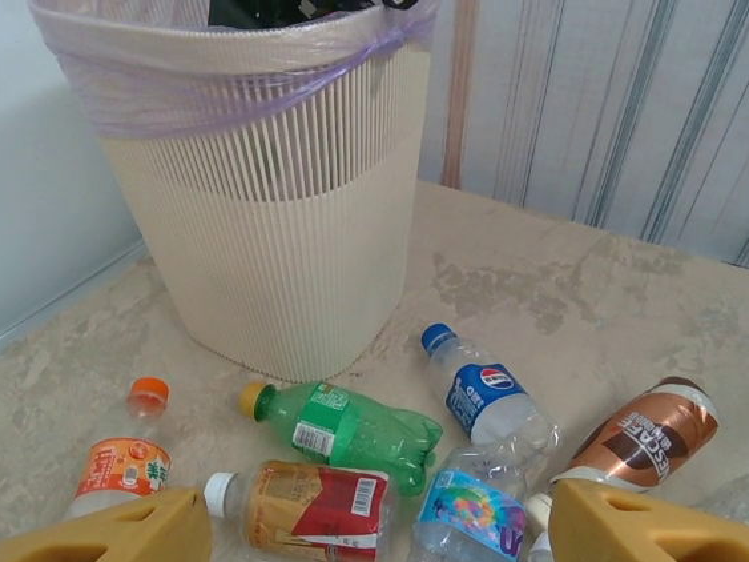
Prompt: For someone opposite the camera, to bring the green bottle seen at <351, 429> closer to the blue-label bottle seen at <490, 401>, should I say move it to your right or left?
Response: left

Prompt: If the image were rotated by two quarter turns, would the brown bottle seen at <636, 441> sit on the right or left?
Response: left

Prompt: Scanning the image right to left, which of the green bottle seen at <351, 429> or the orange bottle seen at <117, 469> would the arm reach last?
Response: the orange bottle

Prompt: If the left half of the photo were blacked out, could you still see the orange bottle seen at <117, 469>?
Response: no

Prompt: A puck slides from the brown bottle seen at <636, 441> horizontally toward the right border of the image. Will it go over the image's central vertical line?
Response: no

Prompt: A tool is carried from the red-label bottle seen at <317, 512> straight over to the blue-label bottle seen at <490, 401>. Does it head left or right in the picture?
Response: right

